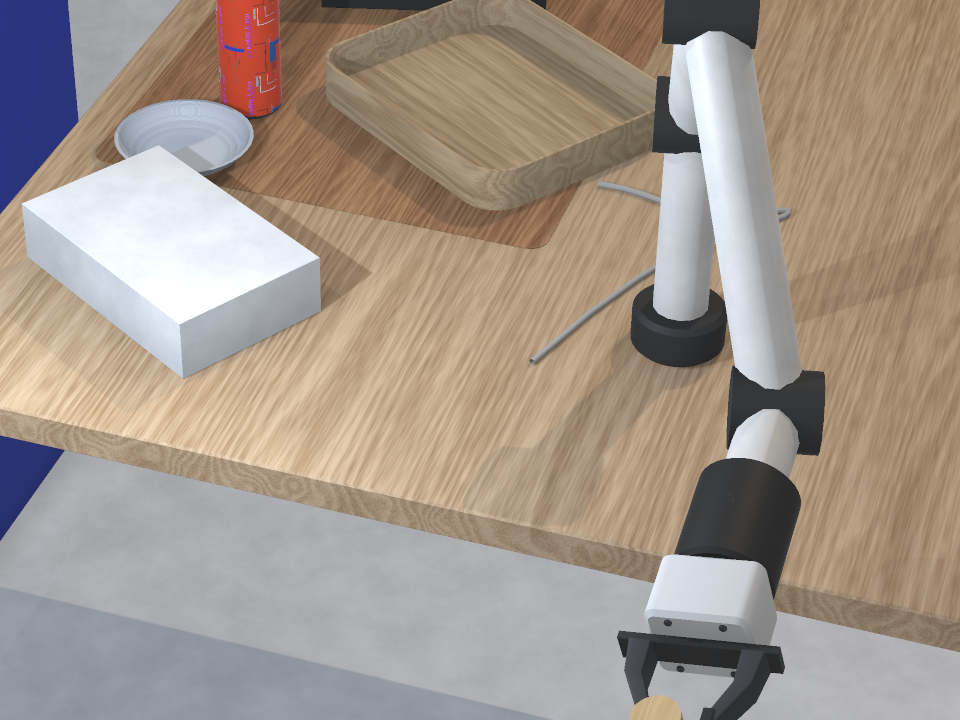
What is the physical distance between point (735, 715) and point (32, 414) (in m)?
0.614

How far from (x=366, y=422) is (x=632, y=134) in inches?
16.28

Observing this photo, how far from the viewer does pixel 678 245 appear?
1826mm

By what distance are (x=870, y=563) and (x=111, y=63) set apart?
7.281 feet

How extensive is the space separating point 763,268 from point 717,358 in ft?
0.972

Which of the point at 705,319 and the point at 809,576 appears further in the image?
the point at 705,319

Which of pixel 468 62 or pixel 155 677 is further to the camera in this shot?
pixel 155 677

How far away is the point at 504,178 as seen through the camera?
2020mm

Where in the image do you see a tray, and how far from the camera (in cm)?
(494,99), 216.9 cm

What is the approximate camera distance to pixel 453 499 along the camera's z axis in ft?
5.750

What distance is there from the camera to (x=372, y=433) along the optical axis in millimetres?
1809

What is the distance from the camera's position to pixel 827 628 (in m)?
2.768

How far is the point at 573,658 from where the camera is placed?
2723 millimetres

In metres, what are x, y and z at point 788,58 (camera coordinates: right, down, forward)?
(0.275, -0.269, 2.241)

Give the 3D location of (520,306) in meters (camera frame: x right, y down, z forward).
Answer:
(0.031, -0.041, 1.935)

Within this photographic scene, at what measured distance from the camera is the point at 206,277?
1869mm

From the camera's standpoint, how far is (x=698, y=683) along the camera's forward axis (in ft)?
8.846

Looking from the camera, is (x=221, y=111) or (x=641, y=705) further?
(x=221, y=111)

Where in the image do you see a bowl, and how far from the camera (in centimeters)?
(188, 133), 211.3 centimeters
